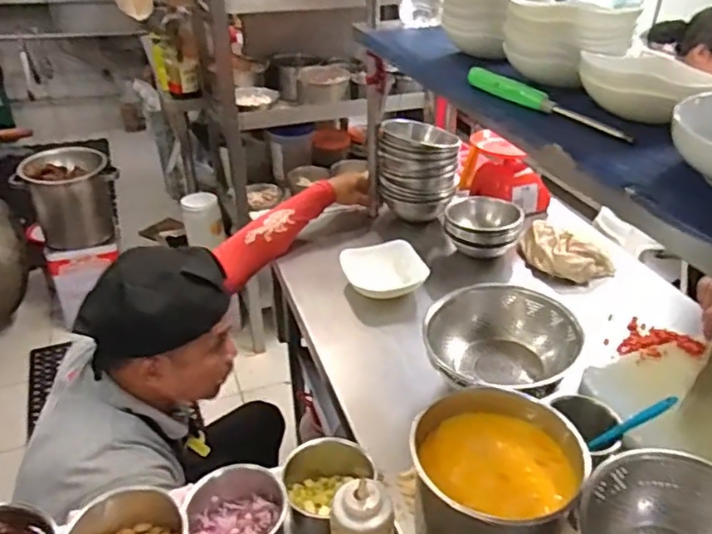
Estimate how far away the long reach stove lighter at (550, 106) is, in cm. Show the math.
Edge pixels: (468, 73), (633, 138)
Real size ≈ 22.1 cm
Size in the image = √((633 - 468)² + (138 - 73)²) = 177 px
Focal length ≈ 610 px
Distance from the camera = focal length × real size / size in the image = 610 × 22.1 / 177 = 76.2 cm
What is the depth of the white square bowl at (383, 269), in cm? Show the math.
Edge pixels: (345, 278), (425, 263)
Real size ≈ 15.8 cm
Size in the image = √((425 - 345)² + (278 - 263)²) = 81 px
Distance from the camera = focal length × real size / size in the image = 610 × 15.8 / 81 = 119.0 cm
